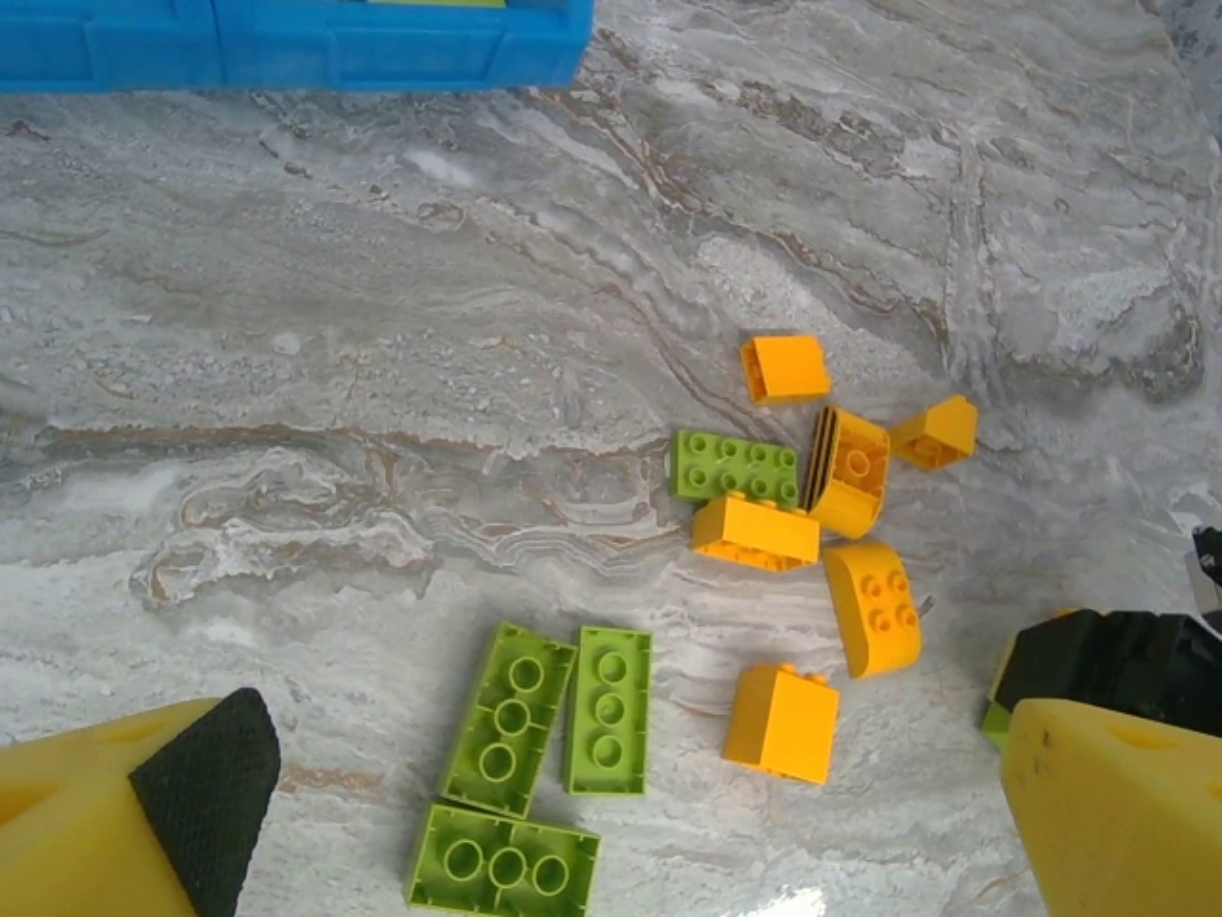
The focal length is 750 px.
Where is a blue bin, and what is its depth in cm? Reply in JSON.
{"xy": [277, 42], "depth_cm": 28.5}
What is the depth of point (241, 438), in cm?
28.8
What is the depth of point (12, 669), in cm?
24.3
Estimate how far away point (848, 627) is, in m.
0.354
